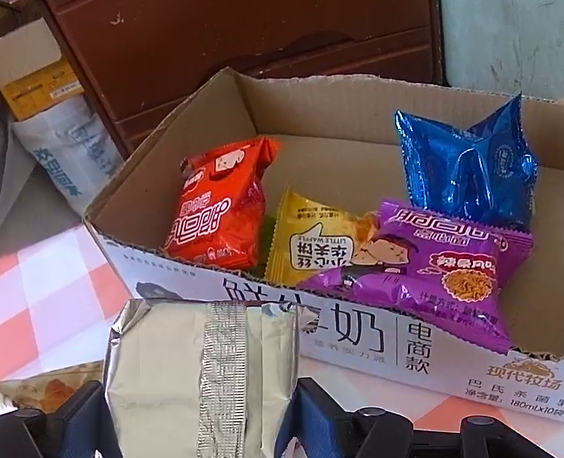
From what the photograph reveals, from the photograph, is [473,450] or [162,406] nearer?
[473,450]

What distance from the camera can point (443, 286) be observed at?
0.666 feet

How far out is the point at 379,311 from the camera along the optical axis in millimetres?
210

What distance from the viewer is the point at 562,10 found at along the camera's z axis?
1.181ft

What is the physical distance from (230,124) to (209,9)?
0.200 meters

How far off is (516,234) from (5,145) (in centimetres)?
70.7

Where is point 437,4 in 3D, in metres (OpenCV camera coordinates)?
(0.207, -0.287, 0.574)

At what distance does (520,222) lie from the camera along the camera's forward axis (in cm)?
26.3

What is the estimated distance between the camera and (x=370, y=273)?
0.703ft

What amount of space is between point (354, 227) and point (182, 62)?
36.1 cm

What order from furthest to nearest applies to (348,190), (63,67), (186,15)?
(63,67) > (186,15) > (348,190)

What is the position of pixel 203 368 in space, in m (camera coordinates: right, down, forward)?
(-0.019, 0.035, 0.120)

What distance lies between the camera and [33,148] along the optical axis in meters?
0.713

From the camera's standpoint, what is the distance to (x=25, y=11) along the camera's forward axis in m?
0.752

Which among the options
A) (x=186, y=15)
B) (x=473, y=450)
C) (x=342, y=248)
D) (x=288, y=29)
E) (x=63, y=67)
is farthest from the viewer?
(x=63, y=67)

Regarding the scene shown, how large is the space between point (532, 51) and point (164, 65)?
1.318ft

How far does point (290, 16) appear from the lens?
0.544 m

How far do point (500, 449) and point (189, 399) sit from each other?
72 mm

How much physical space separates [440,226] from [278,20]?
15.17 inches

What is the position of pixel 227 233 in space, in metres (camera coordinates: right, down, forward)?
(-0.029, 0.002, 0.263)

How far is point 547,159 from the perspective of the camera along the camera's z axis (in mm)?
329

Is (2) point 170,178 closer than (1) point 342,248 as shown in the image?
No

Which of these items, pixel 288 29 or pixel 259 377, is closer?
pixel 259 377
